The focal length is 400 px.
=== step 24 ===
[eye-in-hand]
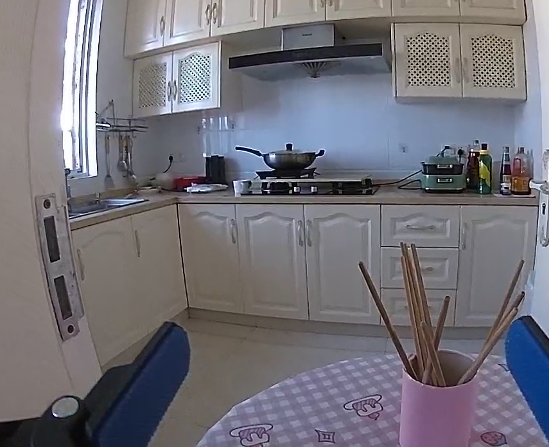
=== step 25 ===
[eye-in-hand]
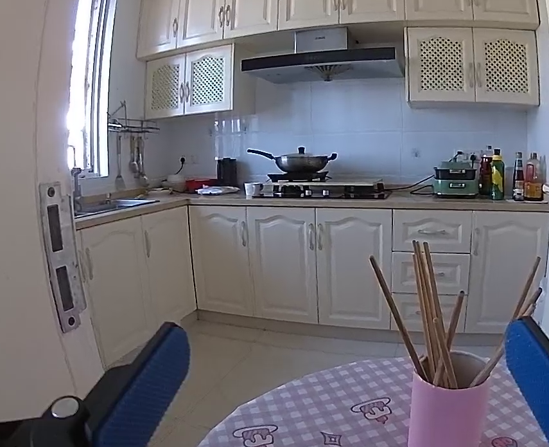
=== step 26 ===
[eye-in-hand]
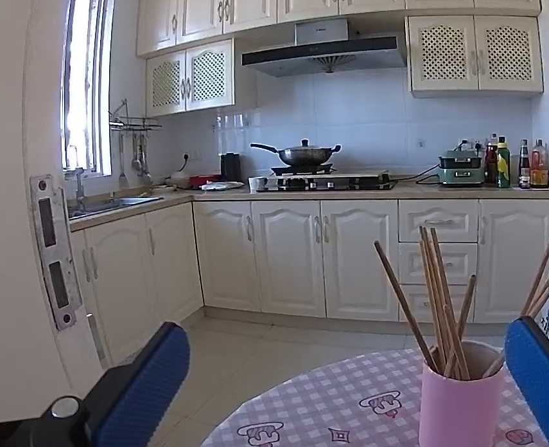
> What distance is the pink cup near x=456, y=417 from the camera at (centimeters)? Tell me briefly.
The pink cup near x=456, y=417 sits about 30 cm away.
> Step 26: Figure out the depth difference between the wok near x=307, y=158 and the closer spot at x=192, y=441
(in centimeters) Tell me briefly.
It's 94 cm deeper.
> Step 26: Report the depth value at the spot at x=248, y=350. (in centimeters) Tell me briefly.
It's 200 cm away.
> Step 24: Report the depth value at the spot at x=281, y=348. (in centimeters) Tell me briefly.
About 202 cm from the camera.
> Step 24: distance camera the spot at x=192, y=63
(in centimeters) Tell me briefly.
Close to 242 cm.
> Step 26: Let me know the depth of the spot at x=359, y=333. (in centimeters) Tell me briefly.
205 cm from the camera.
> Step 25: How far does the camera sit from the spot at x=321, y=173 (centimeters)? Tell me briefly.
Roughly 239 cm from the viewpoint.
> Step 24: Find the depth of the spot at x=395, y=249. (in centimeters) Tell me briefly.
It's roughly 193 cm from the lens.
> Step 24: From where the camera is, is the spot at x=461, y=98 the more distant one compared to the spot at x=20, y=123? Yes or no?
yes
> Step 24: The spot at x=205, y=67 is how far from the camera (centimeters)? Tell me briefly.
That's 239 cm.
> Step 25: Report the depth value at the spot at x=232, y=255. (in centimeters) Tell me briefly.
Approximately 229 cm.
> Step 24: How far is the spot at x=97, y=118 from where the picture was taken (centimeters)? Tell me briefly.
About 236 cm.
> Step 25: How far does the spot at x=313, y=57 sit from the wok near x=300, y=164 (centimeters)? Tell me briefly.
~62 cm
